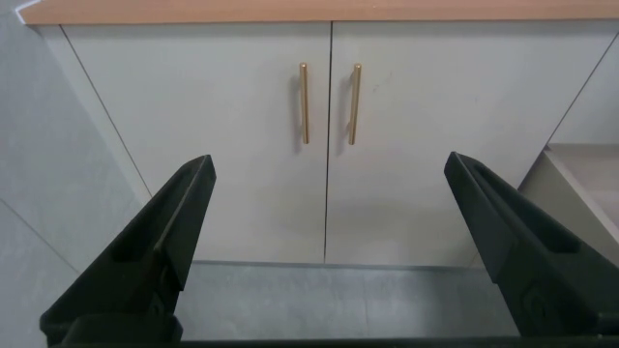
Question: Distance to the cupboard doors seen at column 242, row 174 exceeds distance to pixel column 582, row 81 by how much? Roughly is fine. Answer in a sentence.
Answer: Depth difference is 18 cm.

Question: How far back from the lens is pixel column 14, row 199? Roughly is fine. Tell me briefly.
Answer: Maybe 44 cm.

Question: Which is at a greater distance from the camera, pixel column 271, row 37 or pixel column 517, row 160? Tell me briefly.
Answer: Pixel column 517, row 160, I'd say.

Question: Pixel column 416, row 173 — depth? Roughly is fine. Tell me briefly.
Answer: 63 cm from the camera.

Question: Range to pixel column 366, row 272? Roughly is fine. Answer in a sentence.
Answer: I'd estimate 97 cm.

Question: Please report the distance between the lens and pixel column 454, row 244. Roughly is fine. Tell me briefly.
Answer: 79 cm, roughly.

Question: How far apart are the cupboard doors seen at column 242, row 174 and pixel column 271, row 37 in real space, point to point? Roughly is fine. Tell me briefly.
Answer: Around 29 cm, point to point.

